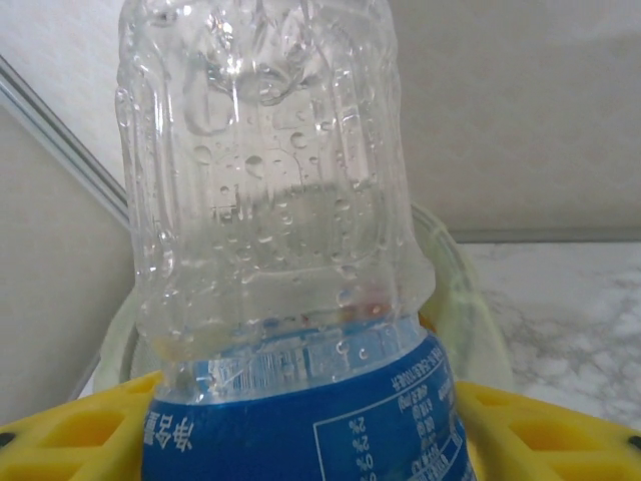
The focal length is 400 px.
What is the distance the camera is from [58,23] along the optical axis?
1.696 feet

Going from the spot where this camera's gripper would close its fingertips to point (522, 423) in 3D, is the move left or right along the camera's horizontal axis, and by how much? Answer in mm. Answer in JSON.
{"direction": "right", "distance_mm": 35}

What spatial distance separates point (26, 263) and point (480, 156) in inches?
29.03

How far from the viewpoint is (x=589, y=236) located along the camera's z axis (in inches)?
21.75

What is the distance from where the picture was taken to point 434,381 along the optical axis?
69 millimetres

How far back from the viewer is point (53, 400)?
69.4 centimetres

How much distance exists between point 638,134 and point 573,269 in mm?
179

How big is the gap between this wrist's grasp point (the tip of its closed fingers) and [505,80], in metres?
0.45

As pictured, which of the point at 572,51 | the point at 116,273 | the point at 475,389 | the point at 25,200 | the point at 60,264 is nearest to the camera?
the point at 475,389

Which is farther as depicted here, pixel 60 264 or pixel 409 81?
pixel 60 264

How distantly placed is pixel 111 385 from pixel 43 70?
0.55 metres

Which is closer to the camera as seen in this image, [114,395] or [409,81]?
[114,395]

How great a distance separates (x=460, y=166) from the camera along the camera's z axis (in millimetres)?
542

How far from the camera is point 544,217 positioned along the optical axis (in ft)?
1.89

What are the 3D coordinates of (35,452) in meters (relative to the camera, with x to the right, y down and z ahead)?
(-0.043, 0.031, 0.058)

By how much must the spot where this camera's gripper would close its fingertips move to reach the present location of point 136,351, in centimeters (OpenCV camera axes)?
(-14.5, 4.9, 21.6)

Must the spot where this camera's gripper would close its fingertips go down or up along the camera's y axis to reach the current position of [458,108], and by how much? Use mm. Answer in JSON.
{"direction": "up", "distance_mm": 199}

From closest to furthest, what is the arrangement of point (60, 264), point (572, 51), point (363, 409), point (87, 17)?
point (363, 409)
point (572, 51)
point (87, 17)
point (60, 264)

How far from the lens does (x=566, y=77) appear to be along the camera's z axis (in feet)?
1.36

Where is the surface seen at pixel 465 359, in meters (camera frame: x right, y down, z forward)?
(0.080, 0.064, 0.217)

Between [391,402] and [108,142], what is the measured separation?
30.11 inches

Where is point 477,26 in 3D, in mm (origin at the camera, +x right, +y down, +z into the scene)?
(159, -220, 396)

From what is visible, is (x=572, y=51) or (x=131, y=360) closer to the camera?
(x=131, y=360)

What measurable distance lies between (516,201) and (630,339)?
0.22 m

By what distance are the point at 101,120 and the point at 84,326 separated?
0.39 metres

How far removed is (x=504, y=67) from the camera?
1.383ft

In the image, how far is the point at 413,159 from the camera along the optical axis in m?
0.55
